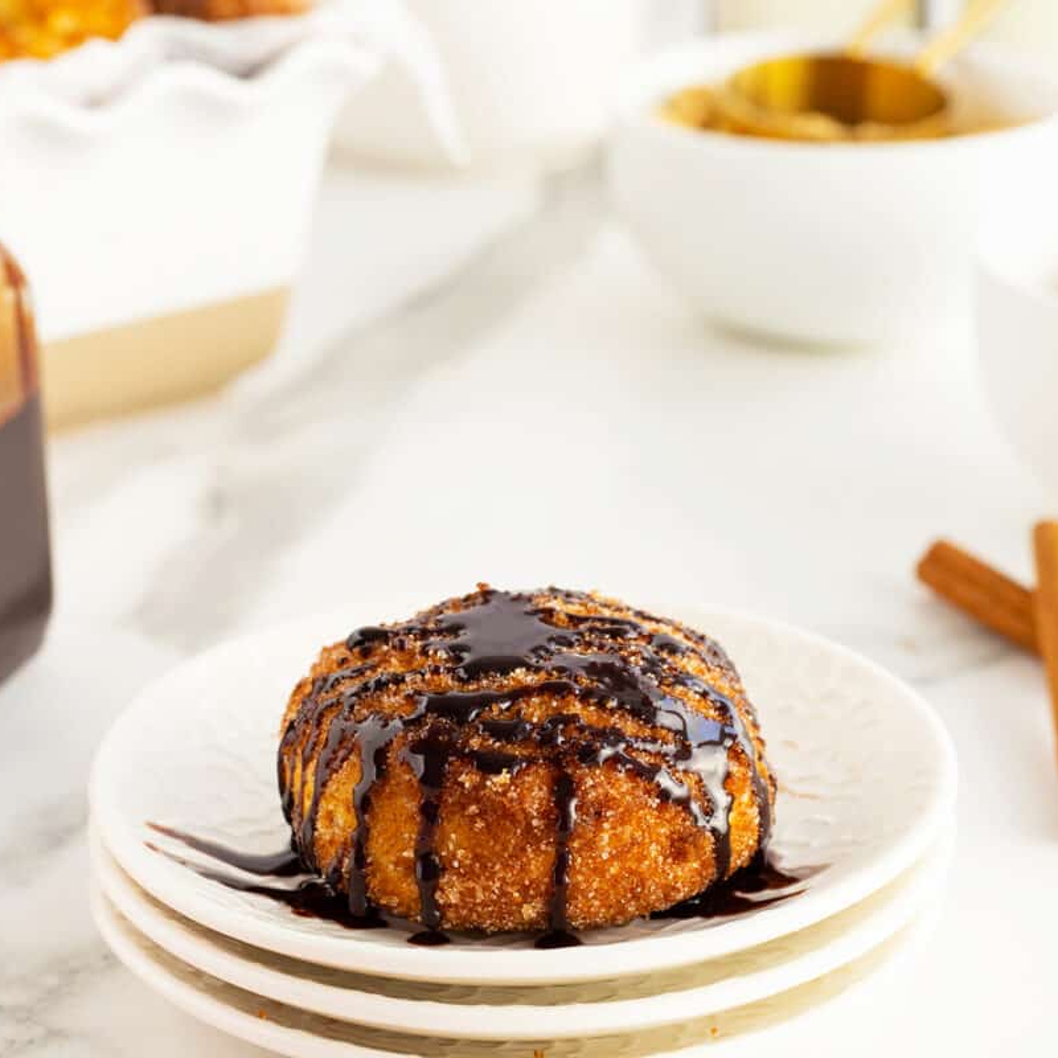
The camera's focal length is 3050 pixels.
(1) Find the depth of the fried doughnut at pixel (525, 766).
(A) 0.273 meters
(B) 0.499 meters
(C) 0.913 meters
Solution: (B)
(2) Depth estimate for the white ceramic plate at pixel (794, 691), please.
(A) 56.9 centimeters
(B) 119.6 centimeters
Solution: (A)
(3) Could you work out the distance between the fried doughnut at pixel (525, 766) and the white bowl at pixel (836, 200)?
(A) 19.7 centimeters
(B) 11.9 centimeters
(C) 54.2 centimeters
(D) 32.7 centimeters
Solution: (D)
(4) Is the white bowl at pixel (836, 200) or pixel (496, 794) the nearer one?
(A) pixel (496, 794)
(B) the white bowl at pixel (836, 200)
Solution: (A)
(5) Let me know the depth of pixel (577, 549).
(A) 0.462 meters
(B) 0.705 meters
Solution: (B)
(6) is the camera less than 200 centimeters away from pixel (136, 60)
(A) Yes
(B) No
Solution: (A)
